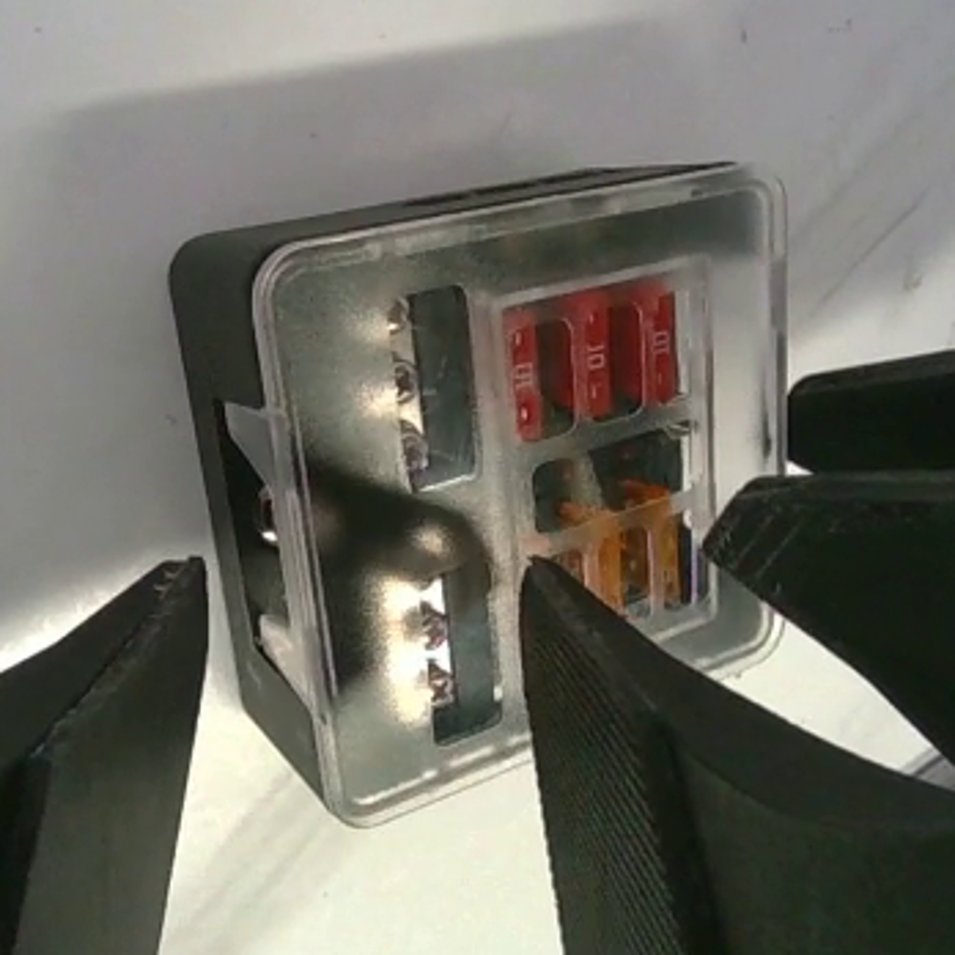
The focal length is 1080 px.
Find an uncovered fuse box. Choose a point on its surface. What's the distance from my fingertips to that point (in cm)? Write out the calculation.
Where the fingertips would meet: pixel (317, 573), depth ≈ 15.0 cm
Uncovered fuse box: pixel (456, 385), depth ≈ 14.7 cm
Forward = object depth − fingertip depth = 14.7 − 15.0 = -0.3 cm
Right of the fingertips ≈ 1.9 cm
Down from the fingertips ≈ -2.6 cm
Distance = √(forward² + right² + down²) = √((-0.3)² + 1.9² + (-2.6)²) = 3.2 cm
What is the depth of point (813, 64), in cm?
21.3
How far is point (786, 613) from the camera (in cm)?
15.2
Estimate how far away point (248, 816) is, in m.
0.188
